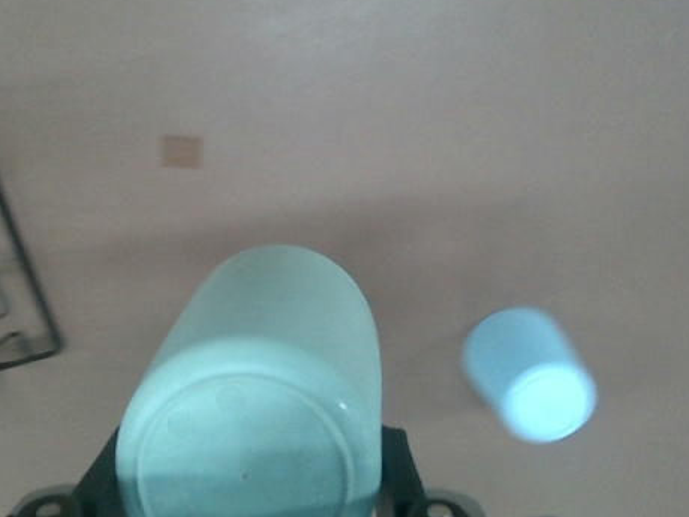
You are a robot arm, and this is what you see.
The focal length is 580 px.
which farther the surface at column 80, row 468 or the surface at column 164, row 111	surface at column 80, row 468
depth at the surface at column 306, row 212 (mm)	434
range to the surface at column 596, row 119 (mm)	422
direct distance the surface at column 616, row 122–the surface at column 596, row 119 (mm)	14
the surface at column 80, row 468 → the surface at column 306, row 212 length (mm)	299
